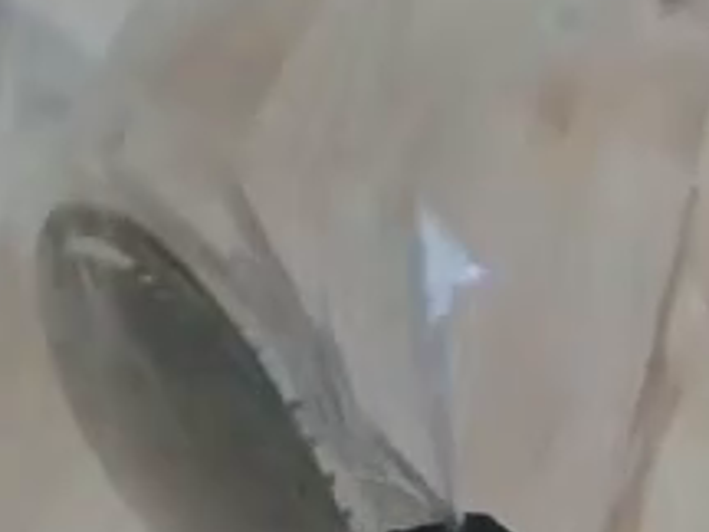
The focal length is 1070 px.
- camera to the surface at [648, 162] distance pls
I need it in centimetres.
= 36.5
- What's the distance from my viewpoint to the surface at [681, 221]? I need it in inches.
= 14.0
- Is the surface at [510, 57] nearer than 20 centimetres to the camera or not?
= No.
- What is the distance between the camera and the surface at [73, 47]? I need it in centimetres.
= 31.7
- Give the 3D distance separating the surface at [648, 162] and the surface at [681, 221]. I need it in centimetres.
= 2.4
